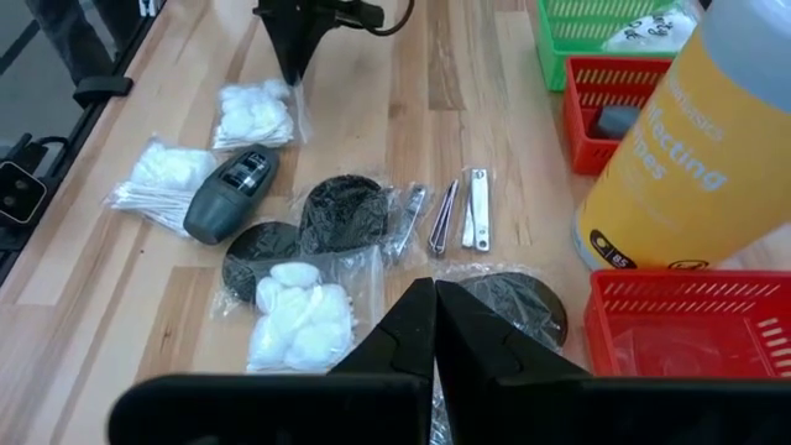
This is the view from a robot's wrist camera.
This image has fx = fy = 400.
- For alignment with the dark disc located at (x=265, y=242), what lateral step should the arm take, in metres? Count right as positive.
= -0.124
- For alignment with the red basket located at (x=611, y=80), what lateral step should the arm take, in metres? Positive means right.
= 0.202
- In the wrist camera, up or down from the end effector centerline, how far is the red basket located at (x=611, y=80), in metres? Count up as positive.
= 0.051
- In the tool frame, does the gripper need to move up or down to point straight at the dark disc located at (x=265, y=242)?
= down
